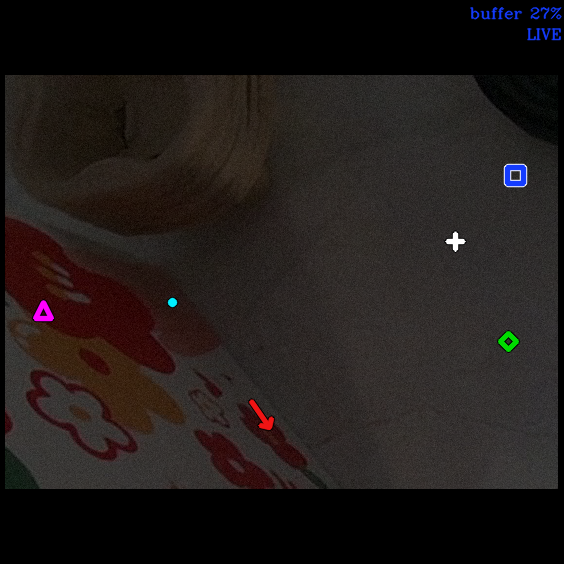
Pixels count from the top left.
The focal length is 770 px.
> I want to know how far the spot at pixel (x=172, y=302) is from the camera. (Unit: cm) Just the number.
35.0
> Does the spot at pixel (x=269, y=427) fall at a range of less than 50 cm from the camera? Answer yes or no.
yes
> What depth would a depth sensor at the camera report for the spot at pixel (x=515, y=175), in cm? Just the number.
31.0
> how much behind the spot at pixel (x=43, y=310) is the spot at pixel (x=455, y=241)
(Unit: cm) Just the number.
7.3
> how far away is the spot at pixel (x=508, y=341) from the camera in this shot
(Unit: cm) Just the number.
29.4
